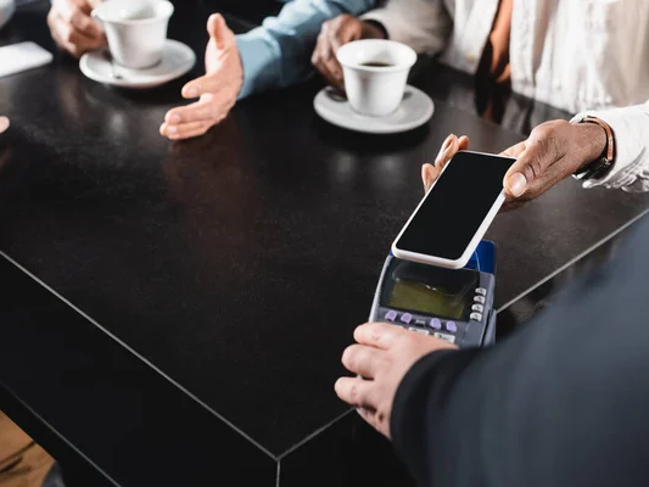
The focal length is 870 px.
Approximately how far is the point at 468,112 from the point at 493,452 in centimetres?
81

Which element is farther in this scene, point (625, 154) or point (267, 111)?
point (267, 111)

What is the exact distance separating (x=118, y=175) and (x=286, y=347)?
409 millimetres

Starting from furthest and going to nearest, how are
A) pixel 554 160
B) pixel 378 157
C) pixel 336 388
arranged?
1. pixel 378 157
2. pixel 554 160
3. pixel 336 388

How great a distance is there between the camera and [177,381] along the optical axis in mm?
794

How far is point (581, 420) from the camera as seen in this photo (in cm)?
50

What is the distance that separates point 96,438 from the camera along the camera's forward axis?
2.53 ft

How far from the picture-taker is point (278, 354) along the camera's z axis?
828 mm

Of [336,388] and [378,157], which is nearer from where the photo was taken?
[336,388]

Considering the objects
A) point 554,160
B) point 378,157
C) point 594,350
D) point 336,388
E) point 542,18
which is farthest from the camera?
point 542,18

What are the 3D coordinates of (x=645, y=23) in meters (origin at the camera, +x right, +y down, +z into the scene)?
(0.48, -0.33, 1.31)

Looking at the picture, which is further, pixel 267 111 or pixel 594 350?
pixel 267 111

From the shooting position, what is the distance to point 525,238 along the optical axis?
1.02m

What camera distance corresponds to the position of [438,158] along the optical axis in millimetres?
1015

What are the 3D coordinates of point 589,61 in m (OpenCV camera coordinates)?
(0.41, -0.28, 1.34)

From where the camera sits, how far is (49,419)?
785 mm

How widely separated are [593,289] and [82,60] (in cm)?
108

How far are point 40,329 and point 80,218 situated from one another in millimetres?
198

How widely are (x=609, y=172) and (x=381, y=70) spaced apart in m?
0.33

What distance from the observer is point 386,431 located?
2.29 ft

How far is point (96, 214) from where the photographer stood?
104 cm

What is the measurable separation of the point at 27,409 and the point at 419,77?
860 millimetres

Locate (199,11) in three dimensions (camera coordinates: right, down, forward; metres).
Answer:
(-0.24, -0.44, 1.65)
